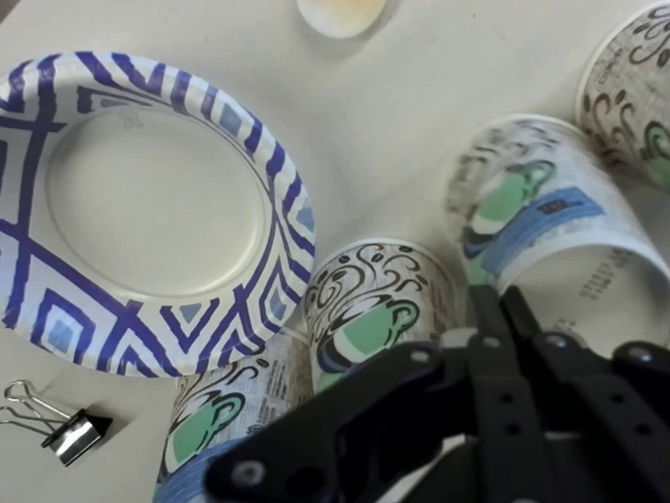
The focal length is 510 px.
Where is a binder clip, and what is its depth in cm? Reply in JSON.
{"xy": [77, 430], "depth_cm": 29.7}
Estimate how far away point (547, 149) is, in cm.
20.7
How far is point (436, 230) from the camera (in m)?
0.28
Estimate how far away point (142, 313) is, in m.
0.27
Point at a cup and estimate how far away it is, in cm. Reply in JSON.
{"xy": [546, 232], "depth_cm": 16.7}
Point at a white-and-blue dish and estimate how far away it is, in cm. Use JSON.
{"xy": [137, 224], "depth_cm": 25.2}
